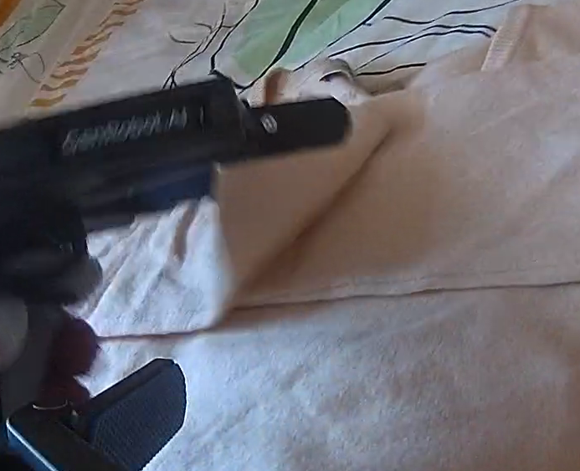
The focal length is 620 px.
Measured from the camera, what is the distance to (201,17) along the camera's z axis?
634mm

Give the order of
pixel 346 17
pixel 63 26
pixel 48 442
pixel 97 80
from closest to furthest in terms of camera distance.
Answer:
1. pixel 48 442
2. pixel 346 17
3. pixel 97 80
4. pixel 63 26

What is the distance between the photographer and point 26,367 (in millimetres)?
173

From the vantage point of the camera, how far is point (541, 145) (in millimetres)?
226

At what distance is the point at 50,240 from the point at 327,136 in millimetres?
88

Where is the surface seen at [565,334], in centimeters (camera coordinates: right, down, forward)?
(8.4, 3.1, 17.8)

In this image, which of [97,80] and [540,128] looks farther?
[97,80]

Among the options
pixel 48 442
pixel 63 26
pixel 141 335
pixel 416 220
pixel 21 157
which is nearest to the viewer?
pixel 48 442

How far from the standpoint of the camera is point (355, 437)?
7.64 inches

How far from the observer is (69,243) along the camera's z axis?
17.0 cm

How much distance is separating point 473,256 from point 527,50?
0.12m

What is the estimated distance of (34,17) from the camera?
2.957 feet

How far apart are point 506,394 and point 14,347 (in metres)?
0.15

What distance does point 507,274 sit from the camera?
0.20 m

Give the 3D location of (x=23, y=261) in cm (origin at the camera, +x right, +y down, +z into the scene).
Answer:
(-7.6, 0.7, 16.5)

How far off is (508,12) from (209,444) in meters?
0.25

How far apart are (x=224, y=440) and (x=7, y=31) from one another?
928mm

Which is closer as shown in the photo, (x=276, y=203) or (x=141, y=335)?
(x=276, y=203)

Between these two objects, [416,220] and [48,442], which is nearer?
[48,442]

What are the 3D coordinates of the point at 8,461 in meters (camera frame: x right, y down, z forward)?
(-0.044, 0.034, 0.085)

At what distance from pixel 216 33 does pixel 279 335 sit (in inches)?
16.32

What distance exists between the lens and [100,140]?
0.476 ft

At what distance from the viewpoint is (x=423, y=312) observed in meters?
0.21
